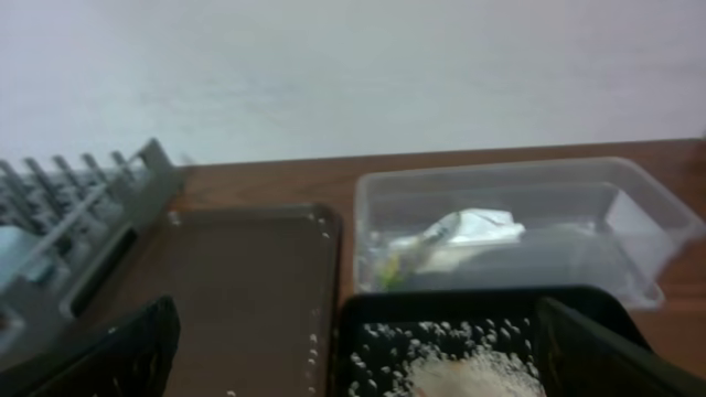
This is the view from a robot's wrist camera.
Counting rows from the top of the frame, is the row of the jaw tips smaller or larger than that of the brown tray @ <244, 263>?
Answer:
larger
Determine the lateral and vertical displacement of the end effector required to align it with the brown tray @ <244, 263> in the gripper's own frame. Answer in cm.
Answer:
14.2cm left; 20.6cm down
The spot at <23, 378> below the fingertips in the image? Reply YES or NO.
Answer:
YES
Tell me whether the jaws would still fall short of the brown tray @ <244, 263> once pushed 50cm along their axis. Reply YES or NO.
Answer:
NO
